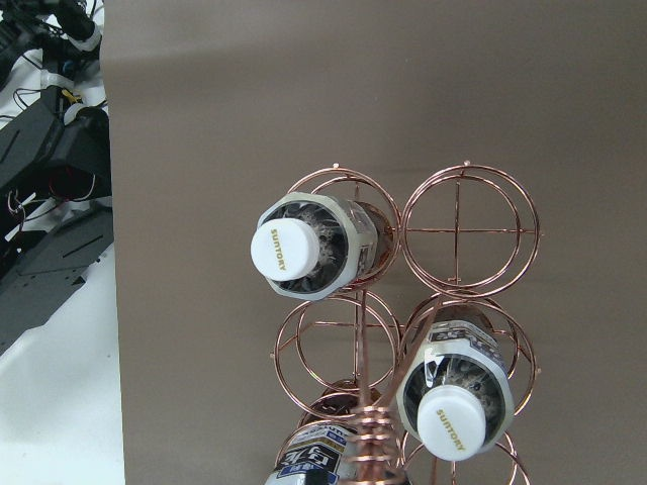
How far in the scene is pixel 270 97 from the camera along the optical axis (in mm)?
485

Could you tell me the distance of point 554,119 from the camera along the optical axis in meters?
0.41

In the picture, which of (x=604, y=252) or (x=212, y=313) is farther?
(x=212, y=313)

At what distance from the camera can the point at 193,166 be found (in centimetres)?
51.8

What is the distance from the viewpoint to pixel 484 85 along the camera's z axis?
42.3 cm

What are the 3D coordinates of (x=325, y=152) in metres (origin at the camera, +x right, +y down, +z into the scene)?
(0.001, -0.094, 0.475)

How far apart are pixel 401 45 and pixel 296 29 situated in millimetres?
108

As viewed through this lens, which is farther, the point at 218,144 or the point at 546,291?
the point at 218,144

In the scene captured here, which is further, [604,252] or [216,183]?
[216,183]

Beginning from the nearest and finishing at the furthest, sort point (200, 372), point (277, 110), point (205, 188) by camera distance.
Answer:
point (277, 110) → point (205, 188) → point (200, 372)

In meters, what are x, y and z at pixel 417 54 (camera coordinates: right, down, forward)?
(0.087, -0.178, 0.438)

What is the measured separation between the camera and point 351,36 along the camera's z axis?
45.5cm

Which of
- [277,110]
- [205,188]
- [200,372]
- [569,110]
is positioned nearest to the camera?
[569,110]

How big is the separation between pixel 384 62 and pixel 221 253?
263mm

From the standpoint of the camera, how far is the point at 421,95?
44.1 centimetres

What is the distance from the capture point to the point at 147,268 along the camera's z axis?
549mm

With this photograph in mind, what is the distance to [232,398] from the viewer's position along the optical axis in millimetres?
545

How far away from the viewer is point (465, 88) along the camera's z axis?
0.43 metres

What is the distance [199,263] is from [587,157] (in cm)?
40.2

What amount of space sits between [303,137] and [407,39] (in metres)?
0.14

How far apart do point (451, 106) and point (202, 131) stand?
0.26m

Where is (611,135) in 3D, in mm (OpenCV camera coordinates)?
(244, -93, 398)

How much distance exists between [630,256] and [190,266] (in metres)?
0.44
